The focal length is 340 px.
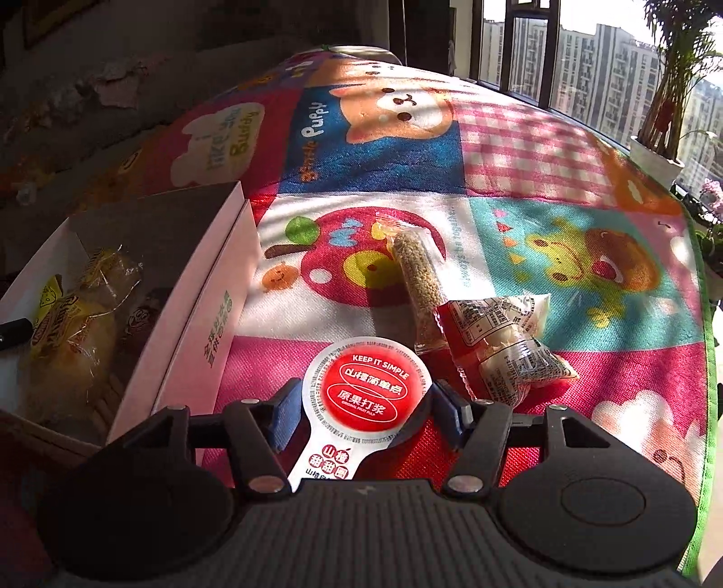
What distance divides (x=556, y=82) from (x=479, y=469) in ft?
10.500

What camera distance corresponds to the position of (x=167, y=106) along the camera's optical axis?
1011 millimetres

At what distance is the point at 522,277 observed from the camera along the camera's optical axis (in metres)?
0.240

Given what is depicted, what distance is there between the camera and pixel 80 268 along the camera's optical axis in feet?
0.765

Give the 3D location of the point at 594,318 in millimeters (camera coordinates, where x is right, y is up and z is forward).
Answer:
(167, -9, 207)

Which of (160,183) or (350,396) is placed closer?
(350,396)

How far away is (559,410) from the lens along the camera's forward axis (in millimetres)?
83

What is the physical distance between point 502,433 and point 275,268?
212 millimetres

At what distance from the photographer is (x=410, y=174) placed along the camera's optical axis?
33.3 cm

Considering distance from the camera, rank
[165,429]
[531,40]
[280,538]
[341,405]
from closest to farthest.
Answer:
[280,538]
[165,429]
[341,405]
[531,40]

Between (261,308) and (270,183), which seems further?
(270,183)

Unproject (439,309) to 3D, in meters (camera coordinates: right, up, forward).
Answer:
(0.040, -0.002, 0.185)

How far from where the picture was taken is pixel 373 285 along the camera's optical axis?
23.6 centimetres

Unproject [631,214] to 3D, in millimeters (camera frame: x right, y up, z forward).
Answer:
(311, 107, 296)

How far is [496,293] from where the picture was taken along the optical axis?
0.746 feet

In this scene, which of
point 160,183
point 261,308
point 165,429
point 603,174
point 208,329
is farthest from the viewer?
point 160,183

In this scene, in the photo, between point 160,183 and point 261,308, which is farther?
point 160,183

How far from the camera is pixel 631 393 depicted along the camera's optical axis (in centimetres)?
16.2

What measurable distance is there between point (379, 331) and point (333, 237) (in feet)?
0.355

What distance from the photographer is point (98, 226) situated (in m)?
0.228

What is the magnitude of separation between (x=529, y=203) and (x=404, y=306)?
0.663 feet

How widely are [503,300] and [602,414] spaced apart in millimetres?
95

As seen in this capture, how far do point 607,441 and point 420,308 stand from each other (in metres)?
0.137
